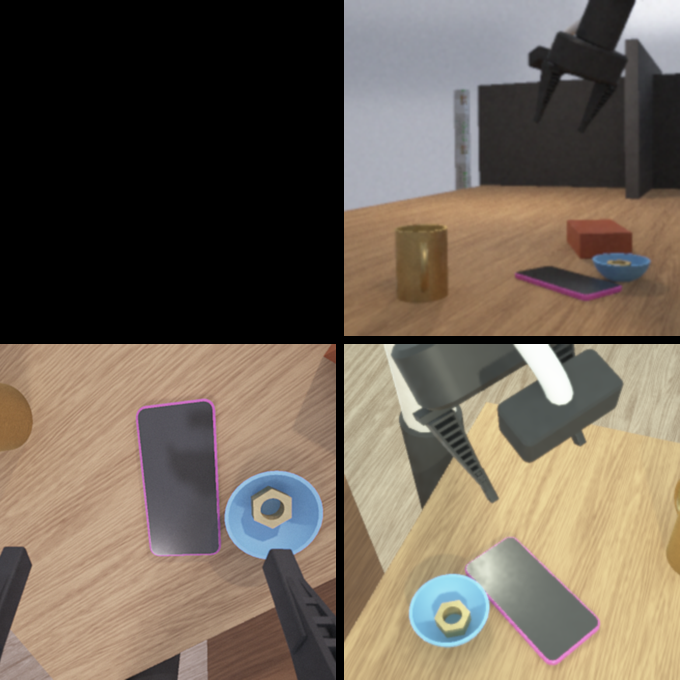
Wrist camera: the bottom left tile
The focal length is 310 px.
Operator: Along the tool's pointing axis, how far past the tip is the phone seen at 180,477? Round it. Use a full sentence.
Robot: To be level with the phone seen at 180,477, the gripper must still advance 0.18 m.
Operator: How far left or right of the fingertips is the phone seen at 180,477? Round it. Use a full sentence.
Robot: With respect to the gripper tips, the lateral displacement of the phone seen at 180,477 is 0.03 m to the right.
